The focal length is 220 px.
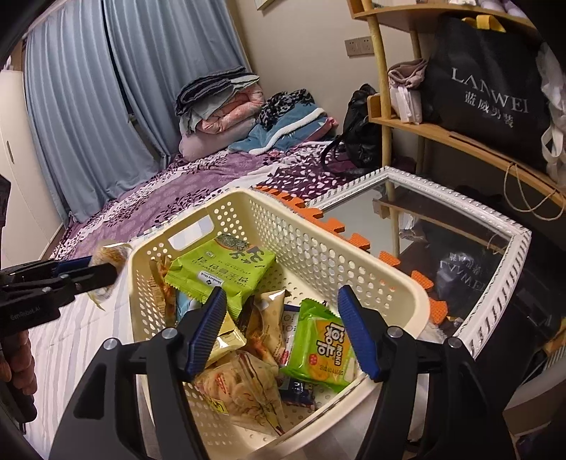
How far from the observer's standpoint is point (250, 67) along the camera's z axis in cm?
141.2

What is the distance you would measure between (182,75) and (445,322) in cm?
195.9

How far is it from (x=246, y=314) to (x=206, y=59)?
1.86m

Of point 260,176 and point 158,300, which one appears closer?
point 158,300

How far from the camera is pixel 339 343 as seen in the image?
170 millimetres

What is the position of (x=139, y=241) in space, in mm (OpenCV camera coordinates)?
(-525, 31, 680)

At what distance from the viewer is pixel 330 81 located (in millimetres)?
891

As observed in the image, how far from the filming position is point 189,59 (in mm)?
1179

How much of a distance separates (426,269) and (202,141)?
1.37 metres

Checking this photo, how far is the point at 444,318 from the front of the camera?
18.3 cm

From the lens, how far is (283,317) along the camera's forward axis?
21.8cm

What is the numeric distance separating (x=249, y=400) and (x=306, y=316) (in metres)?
0.09

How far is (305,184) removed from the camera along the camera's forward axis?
0.72 m

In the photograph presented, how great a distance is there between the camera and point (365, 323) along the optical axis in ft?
0.26

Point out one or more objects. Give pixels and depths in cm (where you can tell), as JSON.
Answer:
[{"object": "pastry packet", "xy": [110, 253]}, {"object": "black bag", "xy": [488, 92]}, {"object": "white-framed mirror", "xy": [495, 226]}, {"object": "basket", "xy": [389, 283], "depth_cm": 13.9}]

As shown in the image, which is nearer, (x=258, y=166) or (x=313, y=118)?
(x=258, y=166)

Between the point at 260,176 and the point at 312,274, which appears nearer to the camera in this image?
the point at 312,274

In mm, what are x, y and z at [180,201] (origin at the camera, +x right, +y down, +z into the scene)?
(-443, -140, 872)
